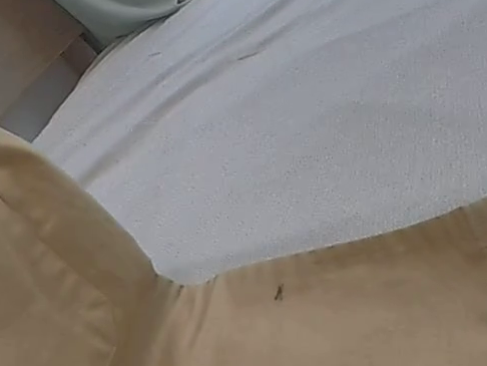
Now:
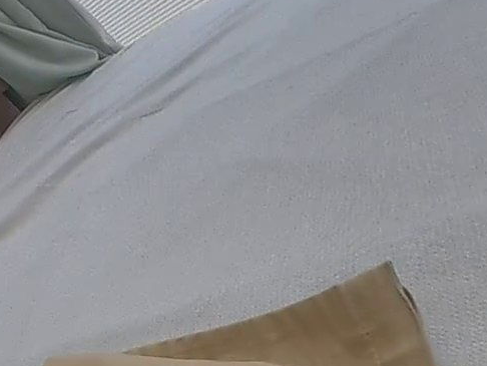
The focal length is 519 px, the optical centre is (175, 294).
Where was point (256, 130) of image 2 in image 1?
[360, 75]
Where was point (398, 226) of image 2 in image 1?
out of view
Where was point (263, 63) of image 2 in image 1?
[359, 11]
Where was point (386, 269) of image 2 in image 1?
out of view
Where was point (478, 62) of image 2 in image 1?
out of view
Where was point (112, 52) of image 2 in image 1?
out of view
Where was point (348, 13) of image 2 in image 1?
out of view
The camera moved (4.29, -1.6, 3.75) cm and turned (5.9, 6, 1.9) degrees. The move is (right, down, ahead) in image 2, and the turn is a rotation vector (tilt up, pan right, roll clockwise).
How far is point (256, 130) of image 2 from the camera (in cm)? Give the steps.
Match in image 1: (360, 75)
Lens distortion: too large to triangulate
Estimated depth ≈ 39.7 cm
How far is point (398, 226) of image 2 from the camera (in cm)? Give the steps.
Match in image 1: out of view, so can't triangulate
Estimated depth ≈ 22.9 cm
